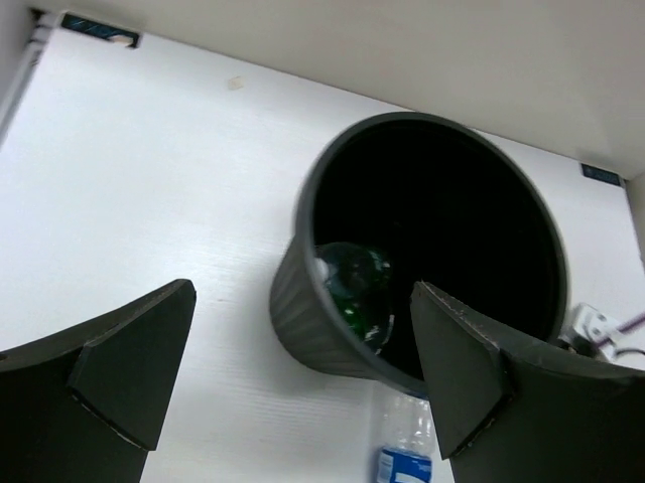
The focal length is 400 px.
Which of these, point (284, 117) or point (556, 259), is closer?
point (556, 259)

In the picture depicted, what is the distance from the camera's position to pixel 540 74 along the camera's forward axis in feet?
2.050

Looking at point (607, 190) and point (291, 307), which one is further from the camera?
point (607, 190)

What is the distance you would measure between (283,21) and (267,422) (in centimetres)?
56.4

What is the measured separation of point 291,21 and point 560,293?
0.518 m

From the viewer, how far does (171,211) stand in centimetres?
52.8

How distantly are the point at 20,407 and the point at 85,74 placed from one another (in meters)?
0.622

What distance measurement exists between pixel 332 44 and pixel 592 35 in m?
0.371

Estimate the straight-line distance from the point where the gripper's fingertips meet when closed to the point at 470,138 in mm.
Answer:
284

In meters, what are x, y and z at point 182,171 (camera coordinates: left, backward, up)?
(0.184, -0.551, 0.103)

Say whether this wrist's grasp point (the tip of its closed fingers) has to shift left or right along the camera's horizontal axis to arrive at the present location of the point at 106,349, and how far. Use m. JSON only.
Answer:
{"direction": "left", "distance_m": 0.042}

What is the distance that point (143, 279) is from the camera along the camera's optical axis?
1.610 ft

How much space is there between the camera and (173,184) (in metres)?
0.541

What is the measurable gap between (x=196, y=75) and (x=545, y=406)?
653 mm

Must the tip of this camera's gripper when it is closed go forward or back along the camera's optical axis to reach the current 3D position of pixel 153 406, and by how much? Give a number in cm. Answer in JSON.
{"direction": "back", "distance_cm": 3.4}

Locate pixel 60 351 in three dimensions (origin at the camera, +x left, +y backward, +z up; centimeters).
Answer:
(5.2, -8.0, -2.2)

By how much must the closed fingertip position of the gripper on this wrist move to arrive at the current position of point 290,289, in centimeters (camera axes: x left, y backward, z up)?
(1.6, -20.9, -2.3)

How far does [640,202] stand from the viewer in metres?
0.799

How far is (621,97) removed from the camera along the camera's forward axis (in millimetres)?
644

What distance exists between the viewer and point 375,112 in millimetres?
685

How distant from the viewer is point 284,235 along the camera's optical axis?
1.848 ft

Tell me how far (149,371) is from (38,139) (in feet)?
1.747

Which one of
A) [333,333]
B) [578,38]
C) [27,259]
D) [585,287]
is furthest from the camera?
[585,287]

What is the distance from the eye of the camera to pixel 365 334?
0.540 metres

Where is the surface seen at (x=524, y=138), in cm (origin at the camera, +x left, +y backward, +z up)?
(-40.9, -76.5, 20.9)

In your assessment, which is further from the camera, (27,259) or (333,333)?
(27,259)

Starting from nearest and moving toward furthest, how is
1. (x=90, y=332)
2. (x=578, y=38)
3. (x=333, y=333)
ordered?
(x=90, y=332)
(x=333, y=333)
(x=578, y=38)
